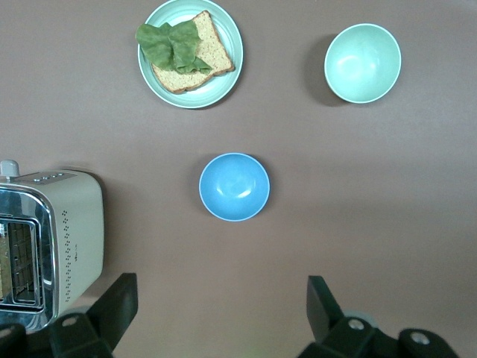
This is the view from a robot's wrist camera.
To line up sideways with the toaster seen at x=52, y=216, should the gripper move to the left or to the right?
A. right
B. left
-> B
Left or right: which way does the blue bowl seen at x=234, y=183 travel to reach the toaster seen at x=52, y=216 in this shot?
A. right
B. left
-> B
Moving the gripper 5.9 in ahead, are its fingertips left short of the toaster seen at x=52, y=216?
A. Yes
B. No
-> A
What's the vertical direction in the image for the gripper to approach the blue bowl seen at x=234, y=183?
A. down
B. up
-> B
